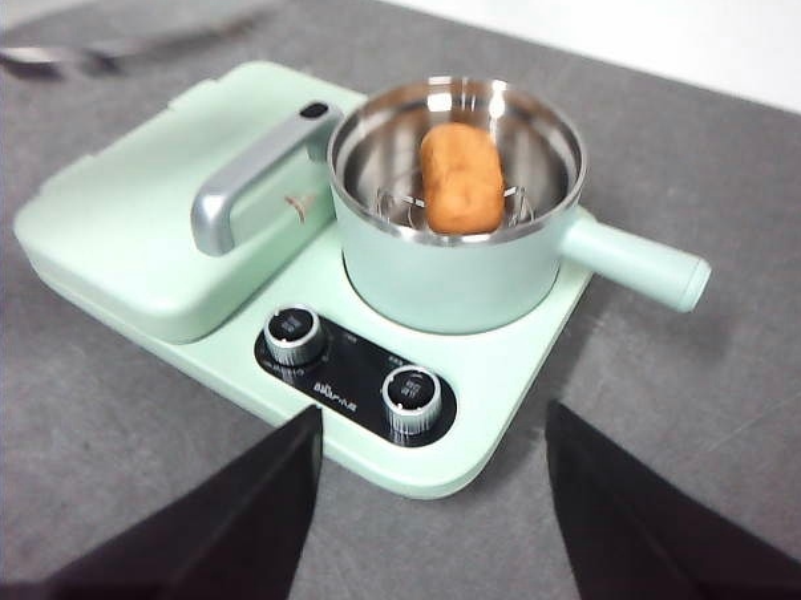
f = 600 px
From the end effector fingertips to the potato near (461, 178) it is 10 inches.
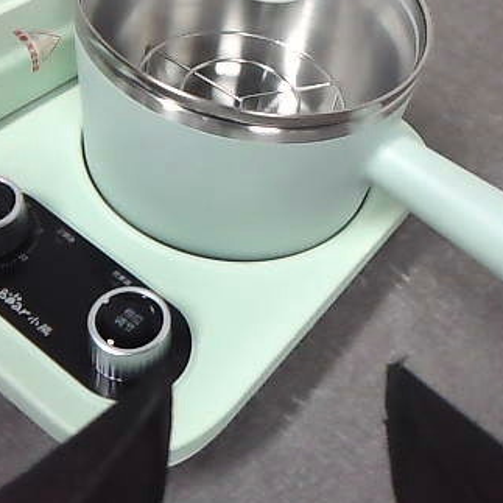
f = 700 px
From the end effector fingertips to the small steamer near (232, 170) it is 7 inches.
